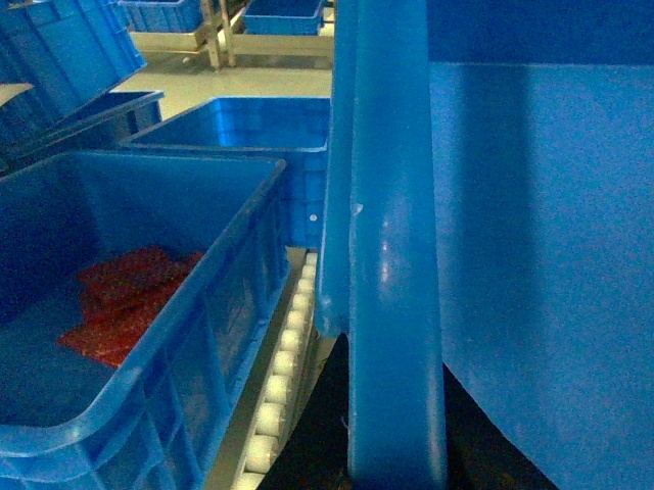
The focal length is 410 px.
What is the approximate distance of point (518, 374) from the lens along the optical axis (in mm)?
212

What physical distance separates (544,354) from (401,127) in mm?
184

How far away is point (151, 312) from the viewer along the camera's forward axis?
0.51m

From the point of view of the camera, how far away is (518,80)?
27.3cm

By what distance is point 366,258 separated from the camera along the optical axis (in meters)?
0.07

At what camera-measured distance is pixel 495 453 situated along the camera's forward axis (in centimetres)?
6.5

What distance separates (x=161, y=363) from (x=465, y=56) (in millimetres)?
280

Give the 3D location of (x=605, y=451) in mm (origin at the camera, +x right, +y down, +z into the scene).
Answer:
(128, 95, 198)

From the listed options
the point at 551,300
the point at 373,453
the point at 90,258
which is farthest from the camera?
the point at 90,258

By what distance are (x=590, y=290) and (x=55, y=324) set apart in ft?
1.85

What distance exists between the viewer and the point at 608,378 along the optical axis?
213 mm

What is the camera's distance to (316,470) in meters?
0.06

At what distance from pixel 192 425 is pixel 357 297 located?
0.953 feet

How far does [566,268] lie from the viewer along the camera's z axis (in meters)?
0.24

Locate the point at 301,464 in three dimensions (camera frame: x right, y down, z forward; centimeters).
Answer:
(-0.6, 3.2, 6.3)

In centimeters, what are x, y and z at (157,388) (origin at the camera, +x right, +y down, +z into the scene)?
(-11.2, 8.2, 25.1)

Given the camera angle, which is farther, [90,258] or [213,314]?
[90,258]

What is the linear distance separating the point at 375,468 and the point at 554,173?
24.4 centimetres

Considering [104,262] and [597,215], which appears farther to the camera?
[104,262]

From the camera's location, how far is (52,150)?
658mm

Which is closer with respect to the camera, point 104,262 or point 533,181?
point 533,181

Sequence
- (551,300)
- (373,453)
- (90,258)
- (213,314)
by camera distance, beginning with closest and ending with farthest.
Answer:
1. (373,453)
2. (551,300)
3. (213,314)
4. (90,258)

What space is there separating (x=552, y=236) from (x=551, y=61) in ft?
0.41
